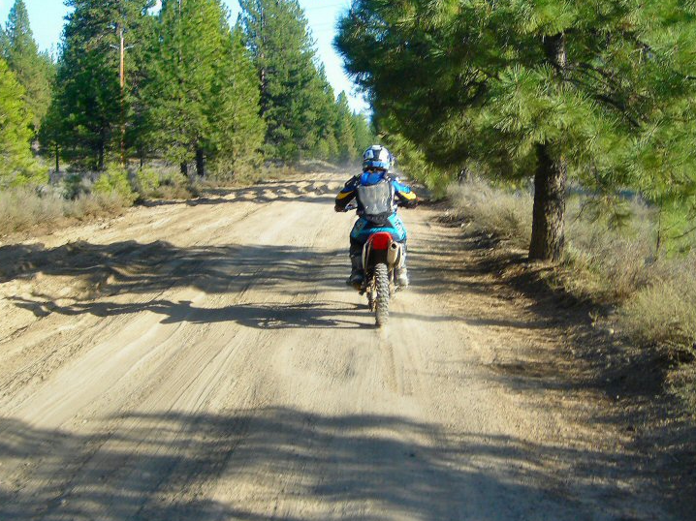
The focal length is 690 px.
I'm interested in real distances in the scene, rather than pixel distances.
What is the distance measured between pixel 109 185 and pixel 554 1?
19148mm

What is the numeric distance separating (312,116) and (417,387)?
4783 centimetres

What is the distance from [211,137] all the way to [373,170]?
26185mm

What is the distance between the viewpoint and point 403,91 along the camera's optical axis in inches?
410

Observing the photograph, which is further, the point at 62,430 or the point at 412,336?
the point at 412,336

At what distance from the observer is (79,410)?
19.7 feet

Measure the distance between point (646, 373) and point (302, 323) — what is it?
4099mm

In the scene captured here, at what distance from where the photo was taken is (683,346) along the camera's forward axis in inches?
247

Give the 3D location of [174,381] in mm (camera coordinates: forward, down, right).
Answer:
(6684, 1172, -1684)

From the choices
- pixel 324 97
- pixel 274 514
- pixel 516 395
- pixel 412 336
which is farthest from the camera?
pixel 324 97

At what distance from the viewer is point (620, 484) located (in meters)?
4.62

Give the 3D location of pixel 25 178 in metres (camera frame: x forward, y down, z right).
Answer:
(22.12, -2.58, -10.20)

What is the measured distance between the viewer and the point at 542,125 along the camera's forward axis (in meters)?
8.41

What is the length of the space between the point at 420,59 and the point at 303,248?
632 cm

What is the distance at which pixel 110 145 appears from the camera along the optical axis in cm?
3523

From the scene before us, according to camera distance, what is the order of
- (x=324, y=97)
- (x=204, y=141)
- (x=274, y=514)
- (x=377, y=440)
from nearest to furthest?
(x=274, y=514)
(x=377, y=440)
(x=204, y=141)
(x=324, y=97)

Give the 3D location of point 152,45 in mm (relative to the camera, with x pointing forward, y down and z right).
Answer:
(32379, -9932, -9003)

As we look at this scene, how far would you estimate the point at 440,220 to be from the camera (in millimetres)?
21954

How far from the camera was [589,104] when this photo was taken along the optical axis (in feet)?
29.3

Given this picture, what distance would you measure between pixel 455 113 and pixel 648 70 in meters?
2.65

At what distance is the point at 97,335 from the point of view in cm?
825

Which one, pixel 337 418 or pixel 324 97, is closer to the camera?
pixel 337 418

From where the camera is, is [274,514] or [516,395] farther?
[516,395]
